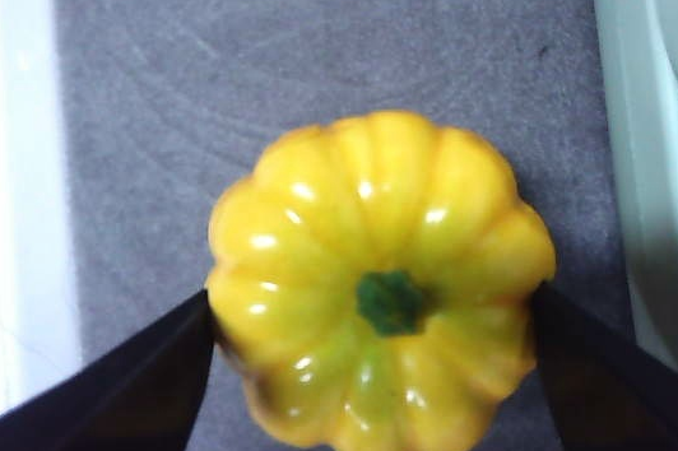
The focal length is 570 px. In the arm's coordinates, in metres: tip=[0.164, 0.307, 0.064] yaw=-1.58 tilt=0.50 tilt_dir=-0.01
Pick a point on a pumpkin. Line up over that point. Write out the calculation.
Pumpkin: pixel (379, 279)
Going straight down, the gripper lands at: (375, 308)
Error right in the image ≈ 0.000 m
Error up in the image ≈ 0.007 m
Image right, in the arm's axes = (cos(yaw), sin(yaw)) = (cos(-1.58), sin(-1.58)) = (-0.009, -1.000)
Image up, in the arm's axes = (-sin(yaw), cos(yaw)) = (1.000, -0.009)
Move = error right * image right + error up * image up = 0.000 * (-0.009, -1.000) + 0.007 * (1.000, -0.009) = (0.007, 0.000) m
Goal = tip + move = (0.164, 0.307) + (0.007, 0.000) = (0.171, 0.307) m
Distance to move = sqrt(0.007^2 + 0.000^2) = 0.007 m
Already lined up (within 0.02 m)? 0.007 < 0.02, so yes
